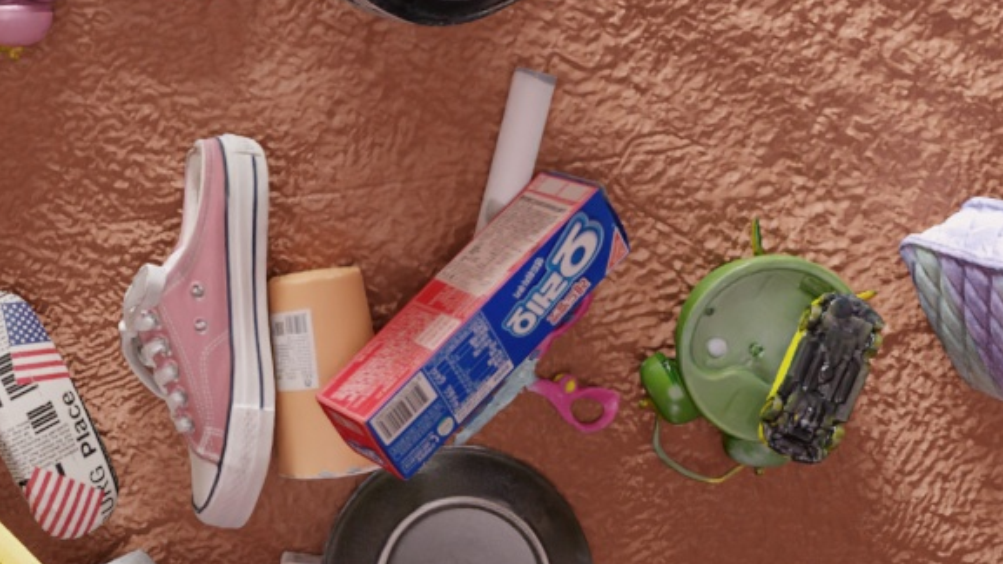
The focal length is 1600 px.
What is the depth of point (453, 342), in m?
0.92
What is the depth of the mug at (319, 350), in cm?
99.3
